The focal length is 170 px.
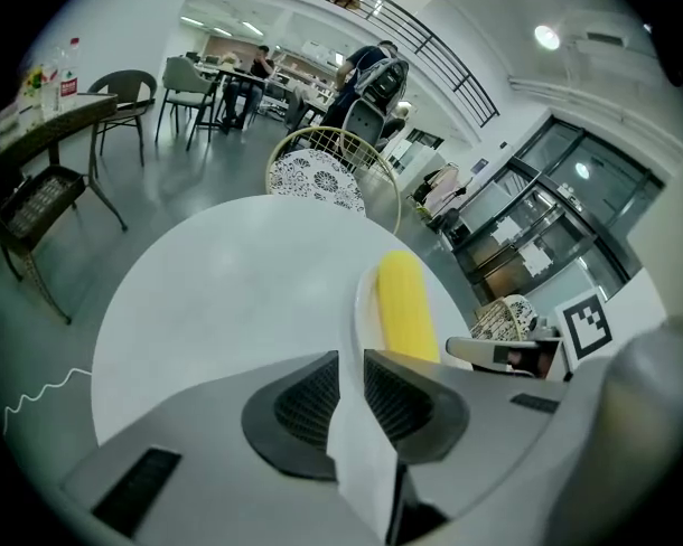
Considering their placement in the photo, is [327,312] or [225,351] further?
[327,312]

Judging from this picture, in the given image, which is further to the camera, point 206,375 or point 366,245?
point 366,245

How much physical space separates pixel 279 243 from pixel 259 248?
2.4 cm

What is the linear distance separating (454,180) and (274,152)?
4.629 meters

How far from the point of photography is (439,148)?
13.191ft

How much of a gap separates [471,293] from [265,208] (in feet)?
13.306

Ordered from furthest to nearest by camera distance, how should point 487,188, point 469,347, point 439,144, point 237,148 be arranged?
point 439,144
point 487,188
point 237,148
point 469,347

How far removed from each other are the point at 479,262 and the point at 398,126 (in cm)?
343.5

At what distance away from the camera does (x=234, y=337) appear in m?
0.107

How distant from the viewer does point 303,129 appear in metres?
0.489

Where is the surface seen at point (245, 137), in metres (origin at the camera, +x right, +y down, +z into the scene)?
(-1.269, -1.768, 1.687)

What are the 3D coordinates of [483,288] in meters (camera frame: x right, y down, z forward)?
(3.040, 0.339, 2.978)

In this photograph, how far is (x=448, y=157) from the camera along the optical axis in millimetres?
3757

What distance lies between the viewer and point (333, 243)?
222 mm

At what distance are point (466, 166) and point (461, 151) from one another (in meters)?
0.578

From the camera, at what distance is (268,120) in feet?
7.864

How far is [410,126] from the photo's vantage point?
4182 millimetres

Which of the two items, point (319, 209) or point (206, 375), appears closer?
point (206, 375)

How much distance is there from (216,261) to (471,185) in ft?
16.662

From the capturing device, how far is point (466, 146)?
3315 millimetres

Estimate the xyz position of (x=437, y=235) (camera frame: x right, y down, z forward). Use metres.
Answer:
(2.414, -0.949, 3.858)

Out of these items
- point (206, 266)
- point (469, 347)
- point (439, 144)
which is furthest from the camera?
point (439, 144)

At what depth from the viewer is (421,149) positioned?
4.031 m
